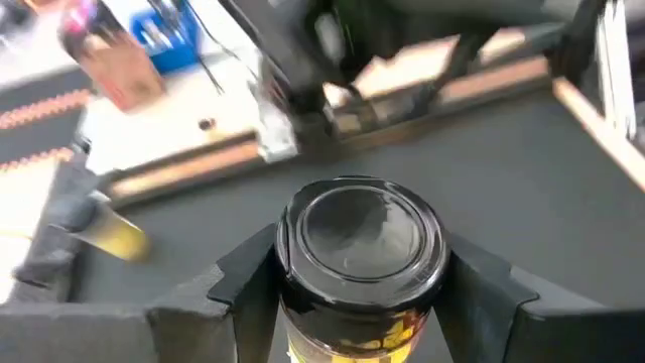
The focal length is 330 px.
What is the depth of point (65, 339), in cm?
3.5
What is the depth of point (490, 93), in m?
0.440
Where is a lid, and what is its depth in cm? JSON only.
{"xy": [364, 248], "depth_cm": 8.4}
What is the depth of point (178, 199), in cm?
46.7
